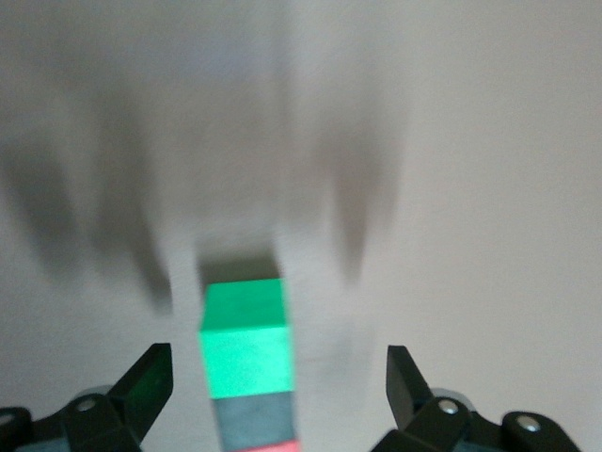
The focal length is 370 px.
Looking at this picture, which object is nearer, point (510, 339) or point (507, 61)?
point (507, 61)

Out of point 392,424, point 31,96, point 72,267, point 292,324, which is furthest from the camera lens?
point 392,424

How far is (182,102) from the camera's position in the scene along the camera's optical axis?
0.462ft

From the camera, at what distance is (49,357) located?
0.166m

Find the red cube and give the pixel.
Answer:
[267,447]

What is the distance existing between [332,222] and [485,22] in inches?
4.11

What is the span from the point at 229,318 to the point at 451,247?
11.2 cm

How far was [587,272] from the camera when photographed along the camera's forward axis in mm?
199

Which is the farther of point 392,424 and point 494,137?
point 392,424

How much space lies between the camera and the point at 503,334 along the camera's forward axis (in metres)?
0.204

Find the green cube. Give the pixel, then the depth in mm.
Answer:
[245,340], 135 mm

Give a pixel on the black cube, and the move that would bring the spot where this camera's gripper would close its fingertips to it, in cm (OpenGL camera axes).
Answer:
[257, 421], offset (-1.4, -3.7, -2.3)

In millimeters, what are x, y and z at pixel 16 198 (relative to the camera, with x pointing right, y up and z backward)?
(-113, 13, -142)

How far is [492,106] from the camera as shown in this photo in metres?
0.161

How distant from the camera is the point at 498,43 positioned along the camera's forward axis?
15.2 cm

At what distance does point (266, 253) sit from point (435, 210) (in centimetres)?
8.2

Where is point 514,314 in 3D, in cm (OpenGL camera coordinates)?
(11.6, -4.6, -20.0)

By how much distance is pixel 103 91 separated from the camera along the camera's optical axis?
135 millimetres

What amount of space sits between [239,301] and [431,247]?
9.6 centimetres

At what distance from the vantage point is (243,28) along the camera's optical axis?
13.6cm
